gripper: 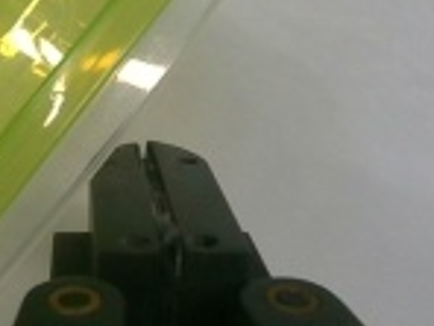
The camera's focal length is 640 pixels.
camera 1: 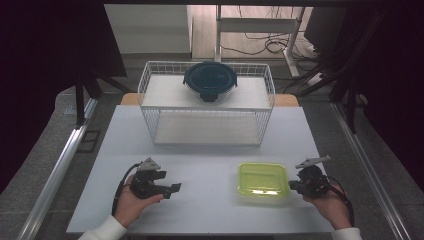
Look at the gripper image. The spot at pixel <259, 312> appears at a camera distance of 7 centimeters.
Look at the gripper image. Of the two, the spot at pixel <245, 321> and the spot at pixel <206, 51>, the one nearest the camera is the spot at pixel <245, 321>.
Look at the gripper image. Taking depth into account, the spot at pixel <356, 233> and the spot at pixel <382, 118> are 3 centimeters apart.
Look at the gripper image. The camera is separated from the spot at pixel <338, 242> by 17 centimeters.
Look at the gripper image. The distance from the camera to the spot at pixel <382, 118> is 18 centimeters.
